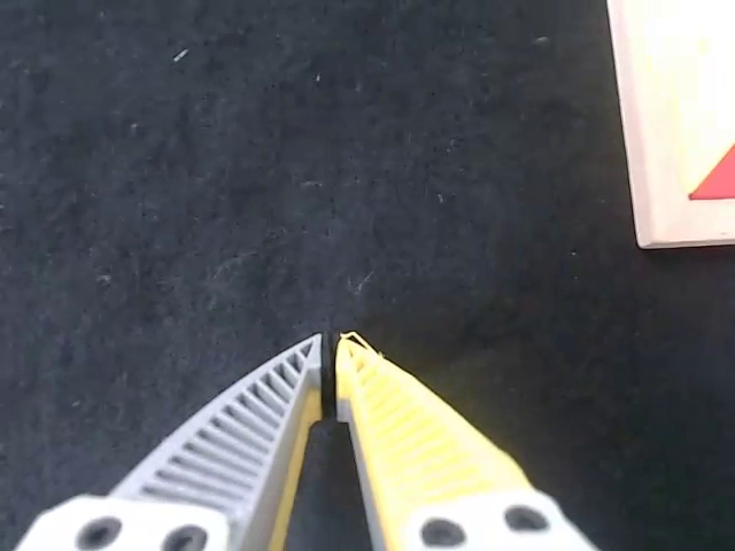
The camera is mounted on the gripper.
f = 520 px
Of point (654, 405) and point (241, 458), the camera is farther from point (654, 405).
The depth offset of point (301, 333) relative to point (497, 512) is 6.3 cm.
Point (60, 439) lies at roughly 13.6 cm from the camera.
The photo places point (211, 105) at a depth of 14.5 cm.
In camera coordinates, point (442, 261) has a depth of 13.8 cm.
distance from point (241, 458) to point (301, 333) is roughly 5.2 cm
